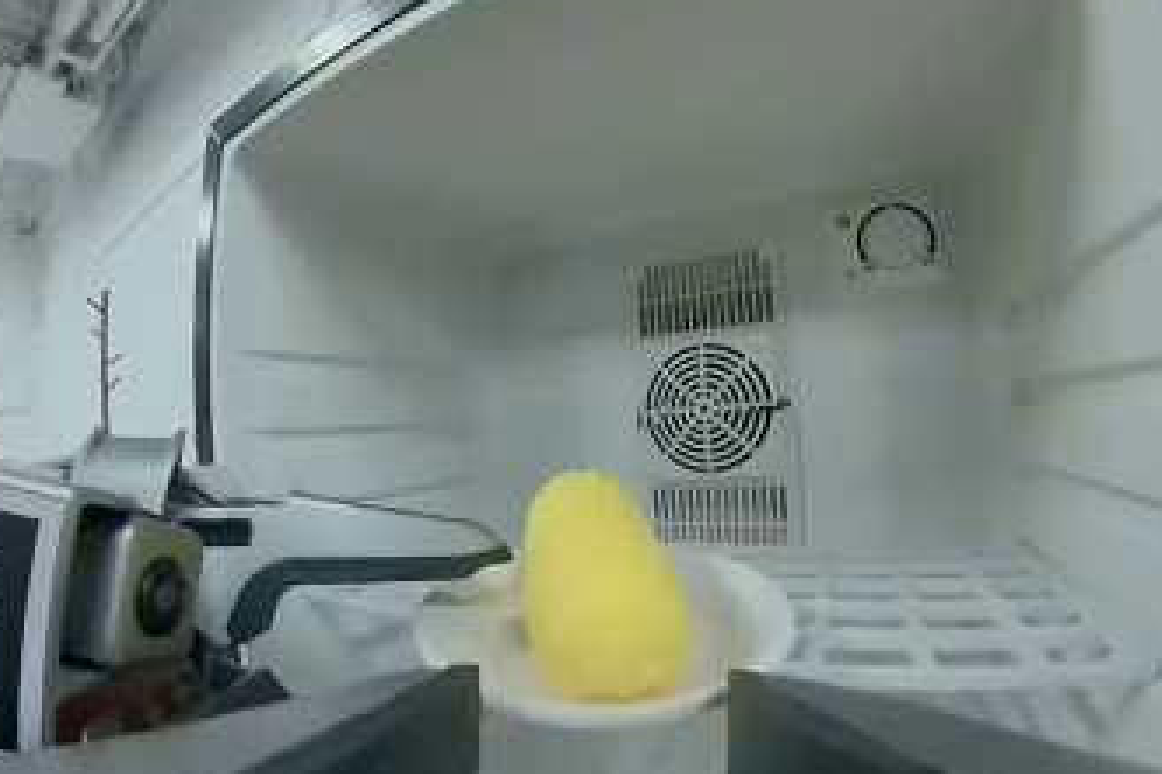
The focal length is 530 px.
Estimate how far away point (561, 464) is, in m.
0.373
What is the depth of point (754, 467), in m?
0.314
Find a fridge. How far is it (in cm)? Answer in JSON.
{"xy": [1044, 176], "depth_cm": 16.5}
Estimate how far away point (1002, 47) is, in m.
0.153
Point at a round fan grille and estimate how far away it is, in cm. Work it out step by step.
Pixel: (719, 408)
Edges: (652, 377), (765, 439)
Apparent span = √((765 − 652)² + (439 − 377)²) = 129 px
Real span ≈ 8.1 cm
Depth = focal length × real span / apparent span = 530 × 8.1 / 129 = 33.3 cm
